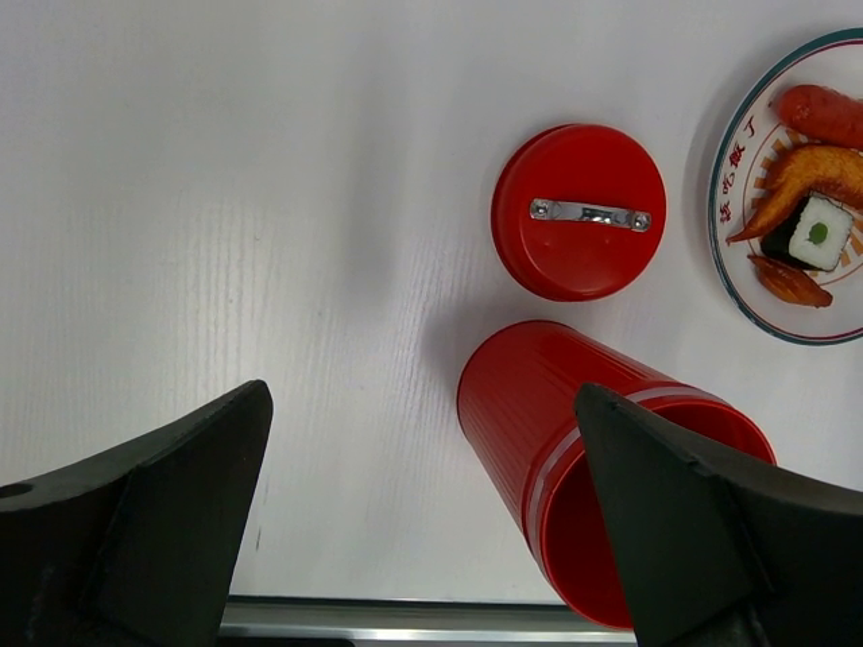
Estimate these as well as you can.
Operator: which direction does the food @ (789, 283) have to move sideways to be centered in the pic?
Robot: left
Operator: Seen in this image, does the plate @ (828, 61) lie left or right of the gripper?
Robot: right
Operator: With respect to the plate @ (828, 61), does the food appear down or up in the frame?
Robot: down
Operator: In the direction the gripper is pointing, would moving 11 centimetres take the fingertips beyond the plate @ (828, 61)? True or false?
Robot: False
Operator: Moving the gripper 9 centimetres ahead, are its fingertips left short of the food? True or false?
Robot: True
